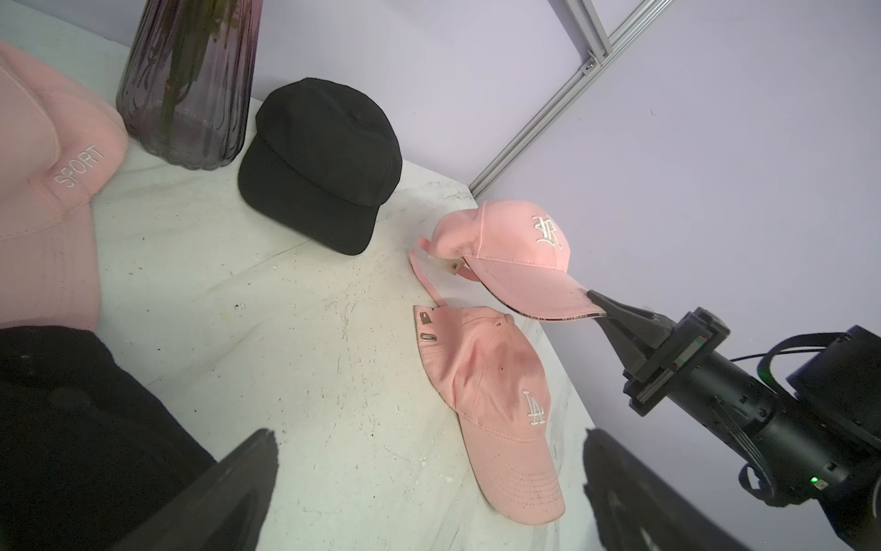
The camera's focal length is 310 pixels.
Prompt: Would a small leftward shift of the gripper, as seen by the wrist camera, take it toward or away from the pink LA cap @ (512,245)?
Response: Away from

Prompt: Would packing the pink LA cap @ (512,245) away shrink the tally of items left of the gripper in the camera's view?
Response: No

